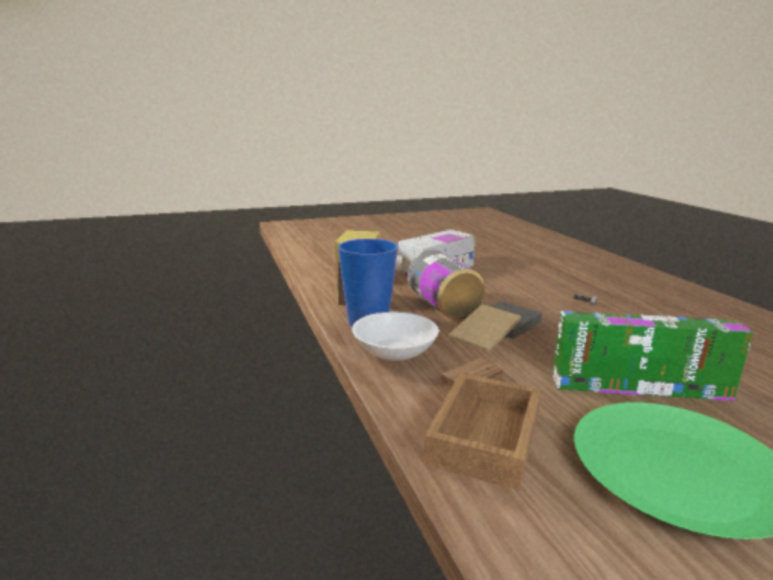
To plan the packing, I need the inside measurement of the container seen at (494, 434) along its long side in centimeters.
9.7 cm.
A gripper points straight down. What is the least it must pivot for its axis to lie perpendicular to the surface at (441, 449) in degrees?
90 deg.
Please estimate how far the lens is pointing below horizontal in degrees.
20 deg.
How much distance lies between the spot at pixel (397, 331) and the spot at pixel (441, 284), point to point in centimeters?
9.1 cm.
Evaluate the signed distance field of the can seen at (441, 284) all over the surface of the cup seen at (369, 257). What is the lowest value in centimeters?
5.4 cm.
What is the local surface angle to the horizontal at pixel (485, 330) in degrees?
14 deg.
